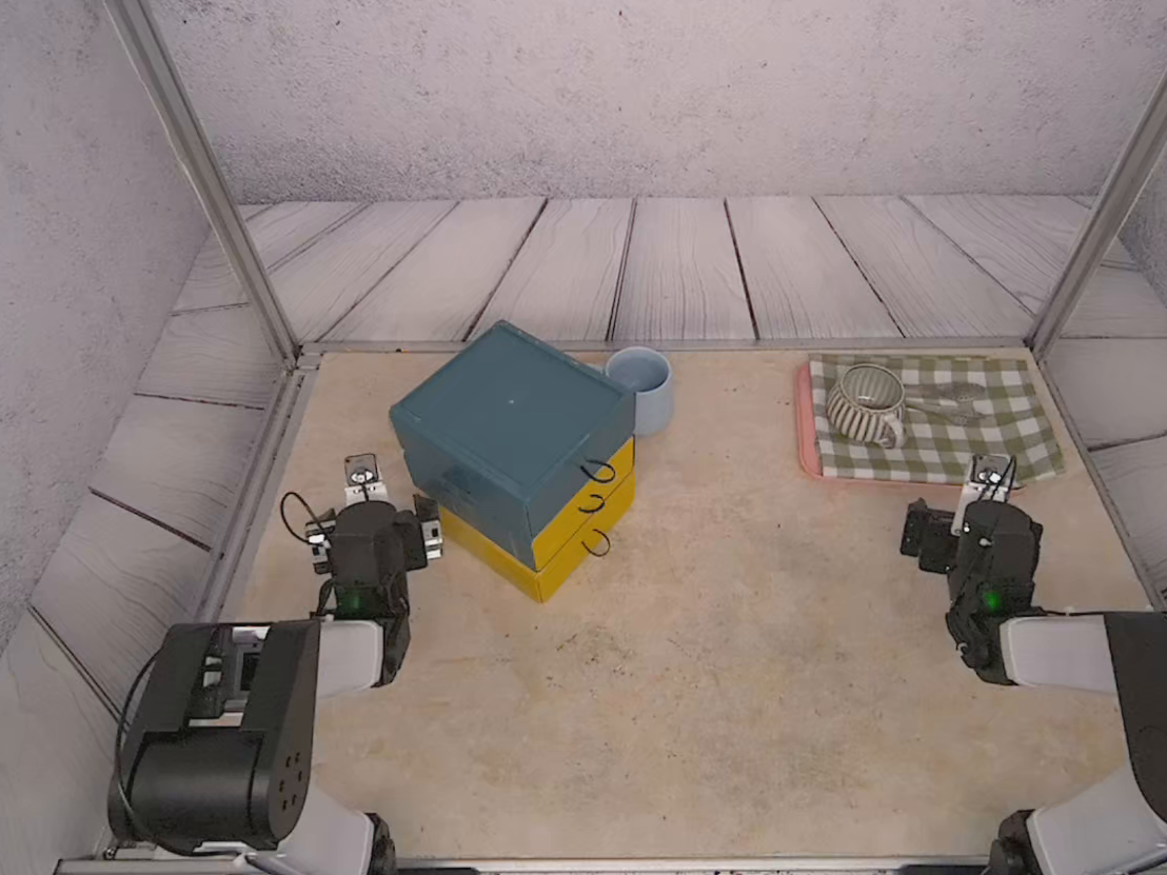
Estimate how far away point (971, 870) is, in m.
0.76
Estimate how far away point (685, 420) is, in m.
1.14
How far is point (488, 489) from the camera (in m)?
0.81
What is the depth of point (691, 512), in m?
1.04
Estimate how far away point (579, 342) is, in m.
1.28
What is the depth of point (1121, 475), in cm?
109.1
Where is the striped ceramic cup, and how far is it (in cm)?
(867, 401), 114.2 cm
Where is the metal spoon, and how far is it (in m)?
(963, 403), 1.153 m
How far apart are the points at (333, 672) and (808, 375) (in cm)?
80.2
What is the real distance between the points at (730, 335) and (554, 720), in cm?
65.6
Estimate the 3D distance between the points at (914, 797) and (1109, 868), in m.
0.25
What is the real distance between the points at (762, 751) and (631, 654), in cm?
17.5
